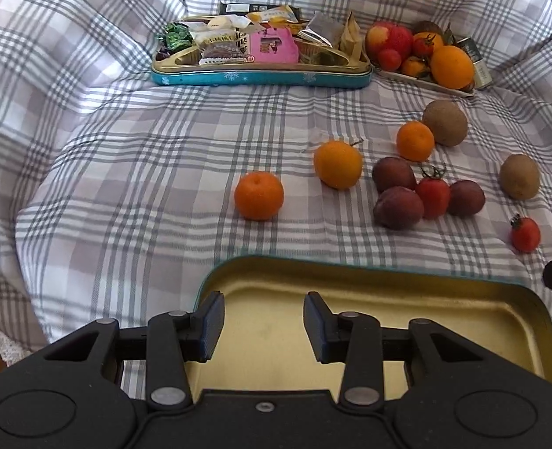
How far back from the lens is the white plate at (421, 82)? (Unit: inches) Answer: 16.7
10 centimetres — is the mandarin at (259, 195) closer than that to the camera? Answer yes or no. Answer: No
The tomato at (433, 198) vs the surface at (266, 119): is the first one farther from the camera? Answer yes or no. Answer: No
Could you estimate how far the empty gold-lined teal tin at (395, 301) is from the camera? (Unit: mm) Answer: 247
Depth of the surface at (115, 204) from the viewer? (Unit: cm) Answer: 26.8
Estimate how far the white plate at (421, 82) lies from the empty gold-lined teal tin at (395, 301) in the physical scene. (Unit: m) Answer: 0.348
